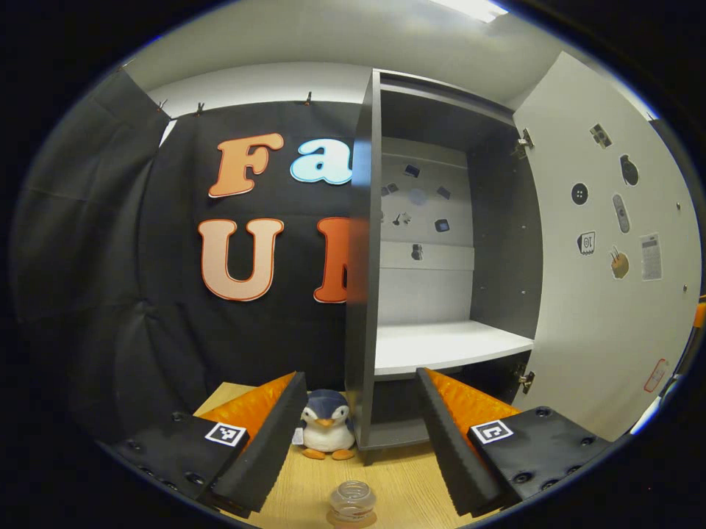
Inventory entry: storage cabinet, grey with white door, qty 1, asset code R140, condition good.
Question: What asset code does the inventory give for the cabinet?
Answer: Asset code R140

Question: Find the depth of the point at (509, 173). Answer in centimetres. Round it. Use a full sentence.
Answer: The point at (509, 173) sits 43 centimeters from the camera.

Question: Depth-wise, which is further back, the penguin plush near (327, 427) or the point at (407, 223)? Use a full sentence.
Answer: Depth comparison of the penguin plush near (327, 427) and the point at (407, 223): the farther is the point at (407, 223).

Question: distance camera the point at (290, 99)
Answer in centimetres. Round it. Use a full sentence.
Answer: The point at (290, 99) has a depth from the camera of 77 centimeters.

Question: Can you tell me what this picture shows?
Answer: A wide-angle view past two open gripper fingers shows a wooden tabletop with a penguin plush and a small clear object, an open cabinet with stickers inside, and large colourful letters on a black cloth backdrop.

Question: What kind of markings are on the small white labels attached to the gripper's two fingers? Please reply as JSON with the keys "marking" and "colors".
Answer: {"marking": "square fiducial-style code", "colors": ["black", "white"]}

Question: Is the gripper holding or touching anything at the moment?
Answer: No, the gripper's jaws are open and nothing is held between them.

